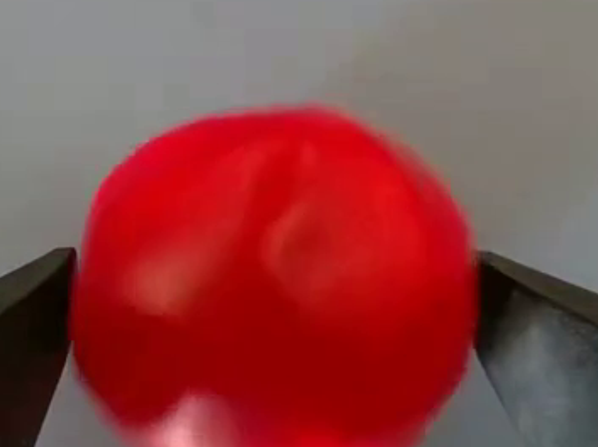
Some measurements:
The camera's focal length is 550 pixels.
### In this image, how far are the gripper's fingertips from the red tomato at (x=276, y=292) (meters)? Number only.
0.028

